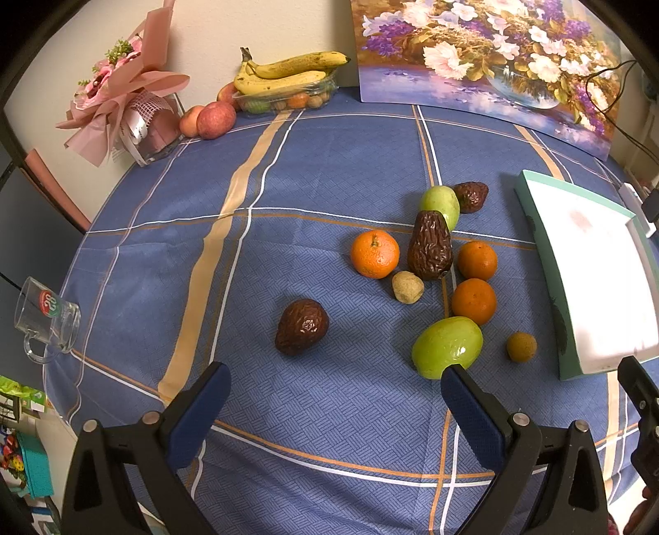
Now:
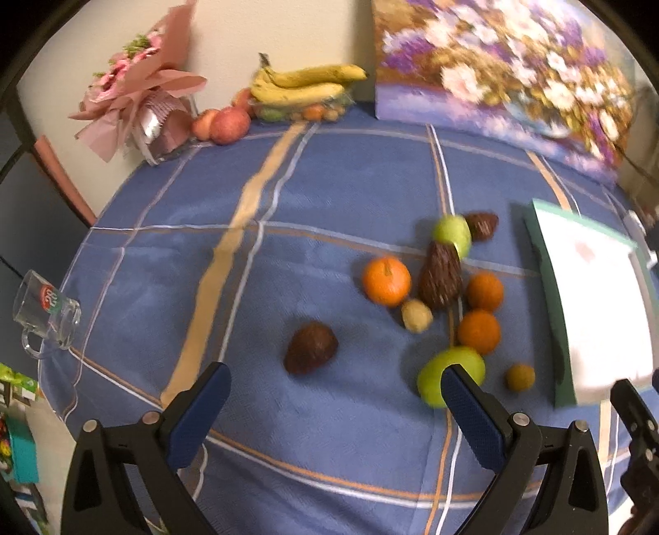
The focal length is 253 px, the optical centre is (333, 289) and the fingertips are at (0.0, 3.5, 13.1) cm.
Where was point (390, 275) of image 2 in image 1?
[377, 246]
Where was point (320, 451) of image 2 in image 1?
[317, 432]
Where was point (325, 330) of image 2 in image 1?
[315, 307]
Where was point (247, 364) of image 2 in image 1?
[240, 347]
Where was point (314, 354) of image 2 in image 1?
[306, 332]
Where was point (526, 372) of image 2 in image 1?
[526, 342]
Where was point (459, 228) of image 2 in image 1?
[446, 198]
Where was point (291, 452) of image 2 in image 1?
[287, 434]
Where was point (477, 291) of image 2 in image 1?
[470, 259]
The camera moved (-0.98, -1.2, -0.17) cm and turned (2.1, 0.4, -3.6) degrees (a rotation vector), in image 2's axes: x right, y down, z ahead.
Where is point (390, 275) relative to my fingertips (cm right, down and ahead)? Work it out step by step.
Same point in image 1: (377, 246)
Lens distortion: small
With the camera's turn undone = (377, 246) rotated by (-2.1, -0.4, 3.6) degrees = (377, 258)
Parallax in y = 258 - 275 = -17 px
Pixels from centre = 258 - 289 = -31 px
Depth = (focal length × move down - pixels from centre × move ahead) / parallax = (253 × (-1.2) - (-31) × (-0.17)) / (-17) = (-303.6 - 5.27) / (-17) = -308.87 / (-17) = 18.2 cm
Right of the camera = (x - centre x) × depth / focal length = (390 - 333) × 18.2 / 253 = 4.1 cm
Down from the camera = (y - centre y) × depth / focal length = (275 - 289) × 18.2 / 253 = -1.0 cm
From the fingertips = (right, down, depth) - fingertips = (4.1, -1.0, 18.2) - (0.0, 3.5, 13.1) = (4.1, -4.5, 5.1) cm
Between the fingers? no
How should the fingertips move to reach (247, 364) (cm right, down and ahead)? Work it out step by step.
Same point in image 1: (240, 347)
Lens distortion: small
With the camera's turn undone = (240, 347) rotated by (-2.1, -0.4, 3.6) degrees = (233, 351)
Parallax in x = 233 - 247 = -14 px
Pixels from centre = 233 - 333 = -100 px
Depth = (focal length × move right - pixels from centre × move ahead) / parallax = (253 × (-0.98) - (-100) × (-0.17)) / (-14) = (-247.94 - 17) / (-14) = -264.94 / (-14) = 18.9 cm
Right of the camera ≈ -6.9 cm
Down from the camera ≈ 6.0 cm
From the fingertips = (right, down, depth) - fingertips = (-6.9, 6.0, 18.9) - (0.0, 3.5, 13.1) = (-6.9, 2.5, 5.8) cm
Between the fingers? no
